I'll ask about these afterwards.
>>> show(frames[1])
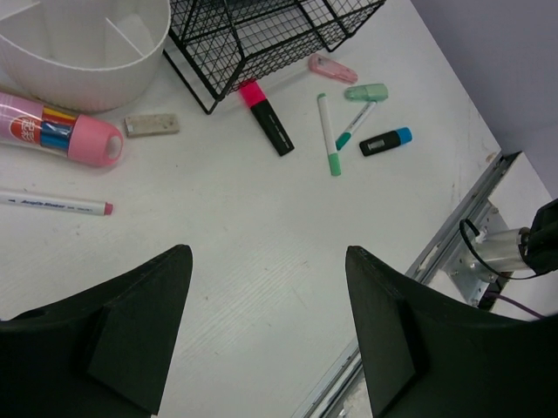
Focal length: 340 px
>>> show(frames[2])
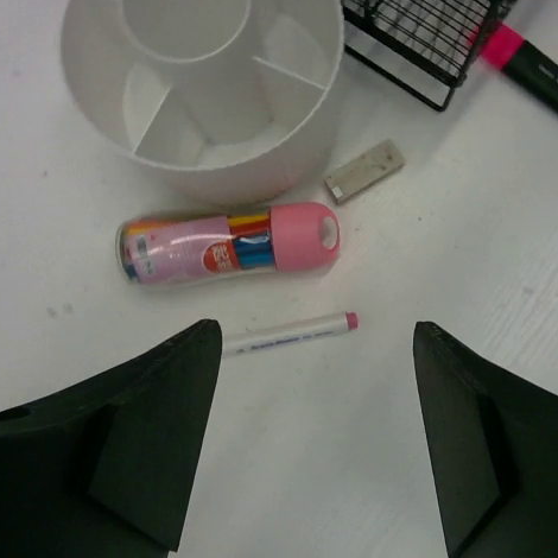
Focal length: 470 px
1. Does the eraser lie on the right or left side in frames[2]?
right
